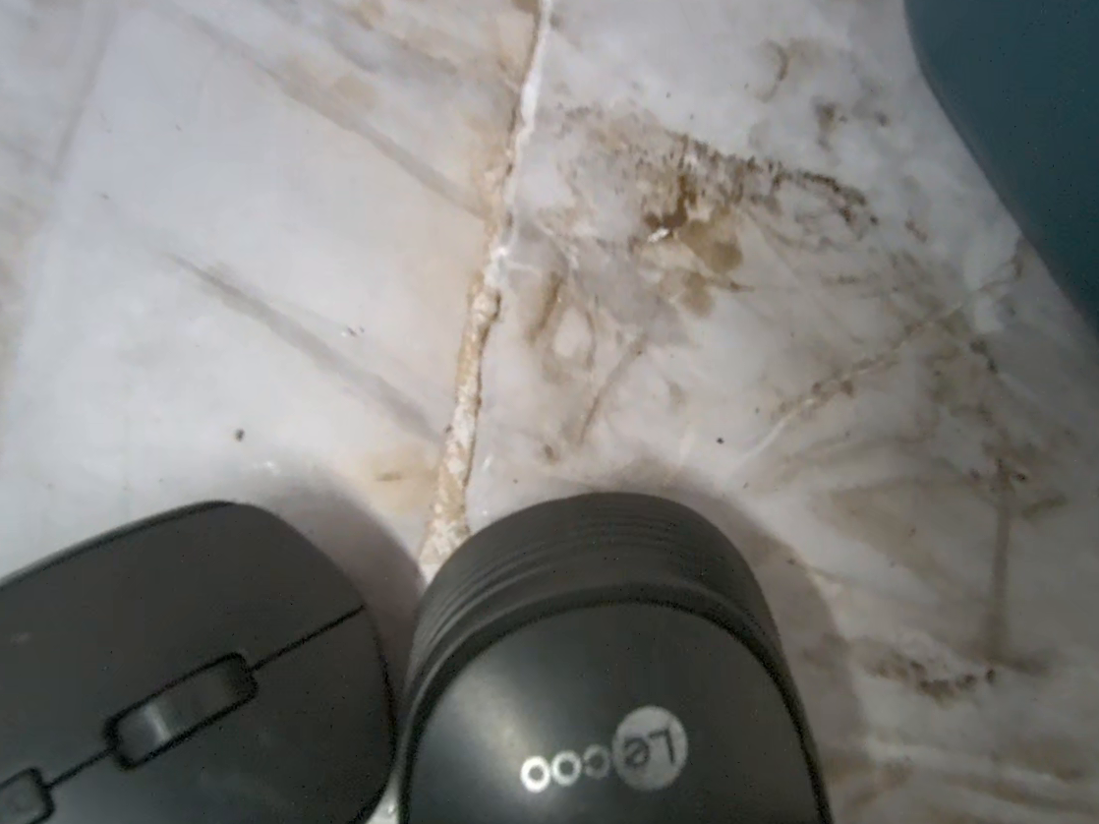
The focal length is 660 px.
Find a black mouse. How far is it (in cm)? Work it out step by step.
Pixel: (601, 686)
Edge pixels: (400, 793), (824, 789)
Span in pixels = sqrt((824 - 400)**2 + (793 - 789)**2) = 424 px
Actual span ~ 5.5 cm
Distance from the camera = focal length * actual span / span in pixels = 660 * 5.5 / 424 = 8.6 cm
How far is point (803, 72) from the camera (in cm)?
12.6
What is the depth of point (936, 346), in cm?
12.0
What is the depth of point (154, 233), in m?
0.120
